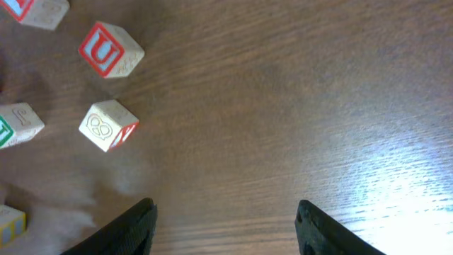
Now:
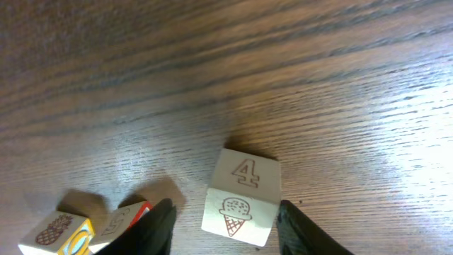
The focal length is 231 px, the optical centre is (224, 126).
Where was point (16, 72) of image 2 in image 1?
[77, 236]
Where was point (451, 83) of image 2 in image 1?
out of view
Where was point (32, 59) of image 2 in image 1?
[87, 232]
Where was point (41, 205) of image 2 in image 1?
out of view
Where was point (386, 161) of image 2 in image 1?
out of view
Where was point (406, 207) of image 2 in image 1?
out of view
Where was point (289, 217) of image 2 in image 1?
on the gripper
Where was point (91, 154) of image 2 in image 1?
out of view
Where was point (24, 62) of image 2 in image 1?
[82, 233]
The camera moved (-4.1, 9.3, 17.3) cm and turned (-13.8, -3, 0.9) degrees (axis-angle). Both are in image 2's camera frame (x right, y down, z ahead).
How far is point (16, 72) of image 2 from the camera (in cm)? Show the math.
In image 1: (77, 236)
Lens distortion: small
Corrected for the turn = (77, 236) rotated by (13.8, 3, -0.9) degrees = (105, 173)
Shift in y = 173 - 72 = 101 px
Pixels from centre = 173 - 126 = 47 px
Depth = (focal length * move down - pixels from centre * move ahead) / shift = (231 * 9.3 - 47 * 17.3) / 101 = (2148.3 - 813.1) / 101 = 1335.2 / 101 = 13.2 cm
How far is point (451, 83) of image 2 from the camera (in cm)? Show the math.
In image 1: out of view, so can't triangulate
Depth ≈ 8.7 cm
